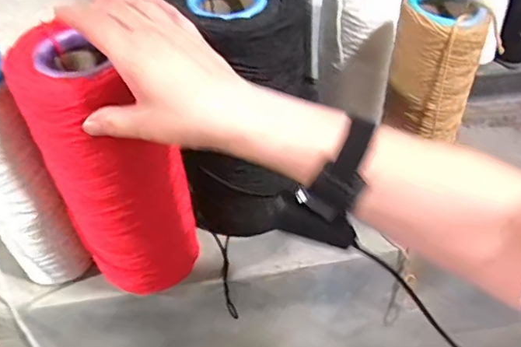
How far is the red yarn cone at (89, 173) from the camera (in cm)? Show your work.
Edges: (46, 22), (172, 287)
Real size ≈ 29.0 cm
Apparent size = √((172 - 46)² + (287 - 22)²) = 293 px
Focal length ≈ 500 px
Depth = focal length · real size / apparent size = 500 · 29.0 / 293 = 49.5 cm
